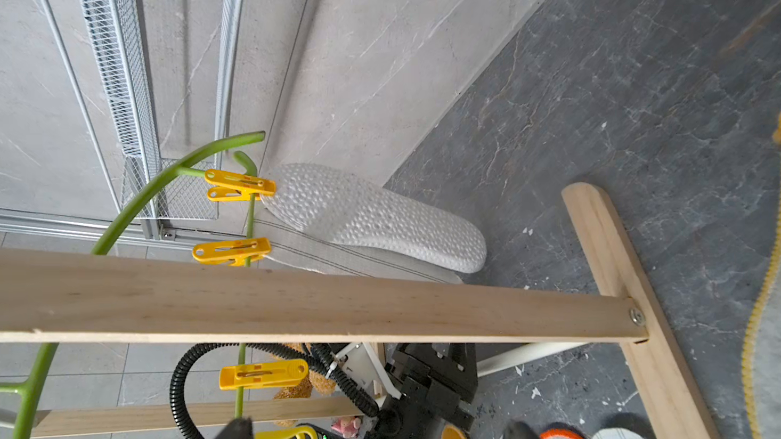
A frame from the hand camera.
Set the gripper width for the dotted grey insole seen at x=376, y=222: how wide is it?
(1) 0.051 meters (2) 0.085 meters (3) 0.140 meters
1

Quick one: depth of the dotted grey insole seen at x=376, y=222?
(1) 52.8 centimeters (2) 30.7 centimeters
2

